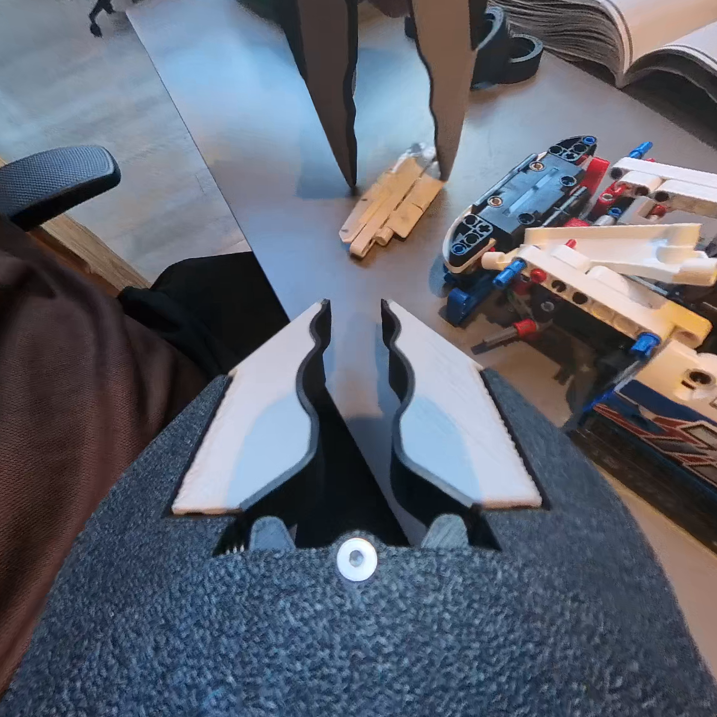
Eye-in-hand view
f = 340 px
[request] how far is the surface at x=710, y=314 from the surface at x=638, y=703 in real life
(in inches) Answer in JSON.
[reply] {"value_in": 4.7}
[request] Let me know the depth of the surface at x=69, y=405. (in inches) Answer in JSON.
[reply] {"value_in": 6.8}
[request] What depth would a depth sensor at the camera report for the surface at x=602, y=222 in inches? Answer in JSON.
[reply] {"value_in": 6.2}
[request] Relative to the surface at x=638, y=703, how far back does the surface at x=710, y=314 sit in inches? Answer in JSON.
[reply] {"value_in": 2.7}
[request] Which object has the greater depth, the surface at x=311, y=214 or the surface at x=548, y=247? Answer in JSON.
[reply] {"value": "surface at x=311, y=214"}
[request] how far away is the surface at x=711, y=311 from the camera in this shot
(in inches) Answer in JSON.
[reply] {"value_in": 4.3}
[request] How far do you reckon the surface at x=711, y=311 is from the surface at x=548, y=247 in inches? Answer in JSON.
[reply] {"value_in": 2.2}
